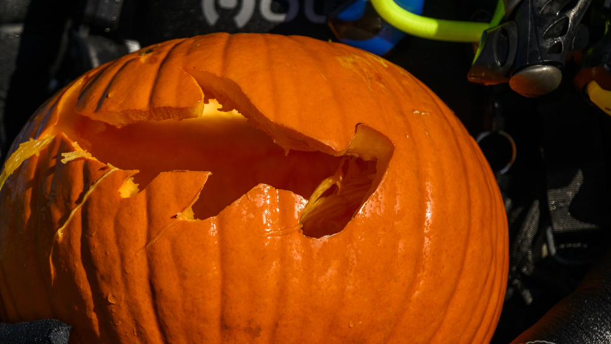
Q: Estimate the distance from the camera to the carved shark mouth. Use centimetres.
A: It's roughly 41.9 cm from the lens.
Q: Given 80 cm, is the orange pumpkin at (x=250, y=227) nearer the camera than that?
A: yes
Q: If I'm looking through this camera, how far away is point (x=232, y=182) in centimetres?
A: 41.7 cm.
